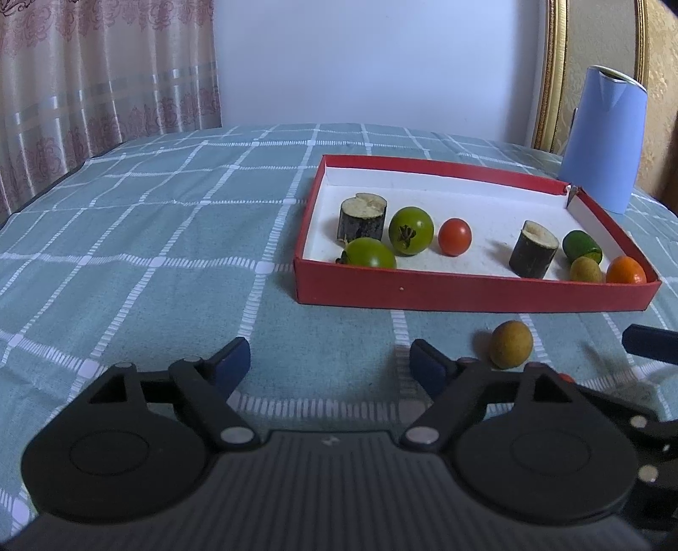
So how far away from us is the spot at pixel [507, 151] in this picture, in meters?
Approximately 0.533 m.
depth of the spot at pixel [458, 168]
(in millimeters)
Approximately 313 mm.
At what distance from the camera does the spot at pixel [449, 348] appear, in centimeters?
Approximately 16.5 cm.
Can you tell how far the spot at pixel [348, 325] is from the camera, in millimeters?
Approximately 179 mm.
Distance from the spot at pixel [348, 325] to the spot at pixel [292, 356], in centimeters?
Approximately 3.8 cm.
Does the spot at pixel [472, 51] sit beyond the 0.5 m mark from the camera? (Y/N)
Y.
